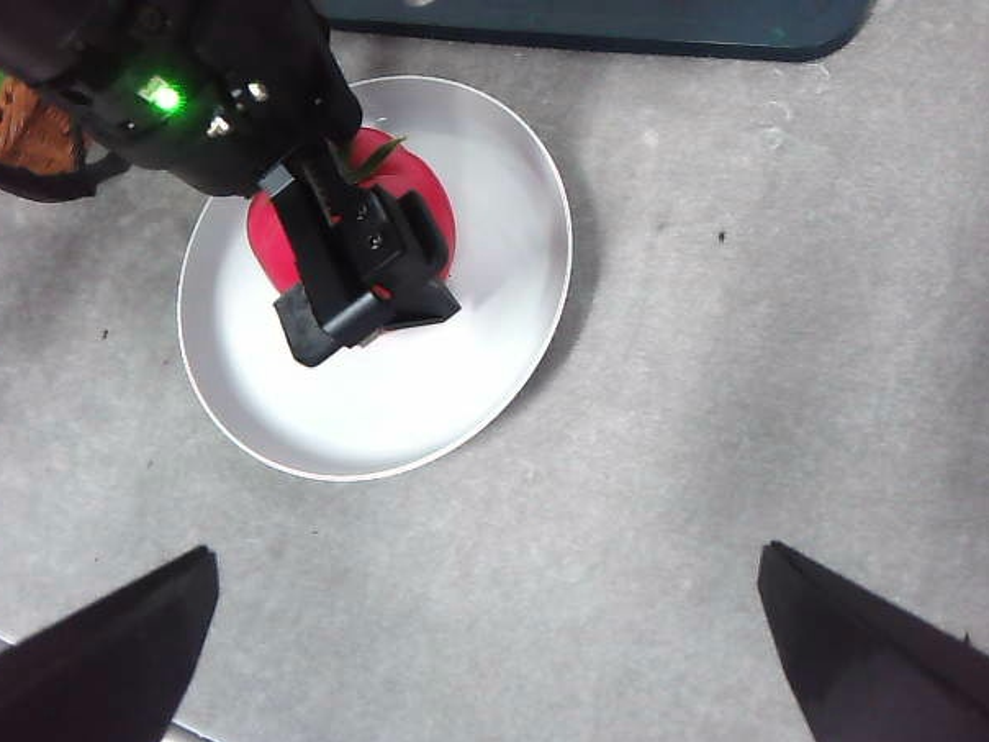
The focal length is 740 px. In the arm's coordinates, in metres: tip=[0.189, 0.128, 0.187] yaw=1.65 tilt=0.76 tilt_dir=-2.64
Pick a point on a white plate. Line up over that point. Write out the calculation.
White plate: pixel (492, 344)
Going straight down, the gripper lands at: (648, 605)
Gap right in the image ≈ -0.058 m
Gap up in the image ≈ 0.105 m
Image right, in the arm's axes = (cos(yaw), sin(yaw)) = (cos(1.65), sin(1.65)) = (-0.079, 0.997)
Image up, in the arm's axes = (-sin(yaw), cos(yaw)) = (-0.997, -0.079)
Move = gap right × image right + gap up × image up = -0.058 × (-0.079, 0.997) + 0.105 × (-0.997, -0.079) = (-0.100, -0.066) m
Goal = tip + move = (0.189, 0.128) + (-0.100, -0.066) = (0.089, 0.062) m
Distance to move = √((-0.100)² + (-0.066)²) = 0.120 m
Already lined up (within 0.02 m)? 0.120 ≥ 0.02, so no
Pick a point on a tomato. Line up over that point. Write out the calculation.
Tomato: pixel (418, 176)
Going straight down, the gripper lands at: (648, 605)
Gap right in the image ≈ -0.063 m
Gap up in the image ≈ 0.146 m
Image right, in the arm's axes = (cos(yaw), sin(yaw)) = (cos(1.65), sin(1.65)) = (-0.079, 0.997)
Image up, in the arm's axes = (-sin(yaw), cos(yaw)) = (-0.997, -0.079)
Move = gap right × image right + gap up × image up = -0.063 × (-0.079, 0.997) + 0.146 × (-0.997, -0.079) = (-0.141, -0.074) m
Goal = tip + move = (0.189, 0.128) + (-0.141, -0.074) = (0.048, 0.054) m
Distance to move = √((-0.141)² + (-0.074)²) = 0.159 m
Already lined up (within 0.02 m)? 0.159 ≥ 0.02, so no
